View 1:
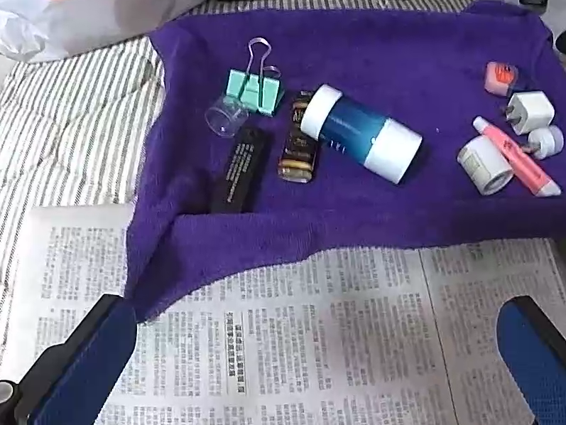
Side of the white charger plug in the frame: right.
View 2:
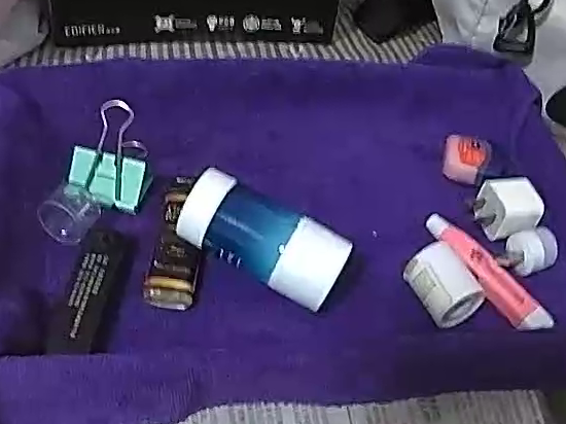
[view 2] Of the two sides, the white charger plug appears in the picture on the right.
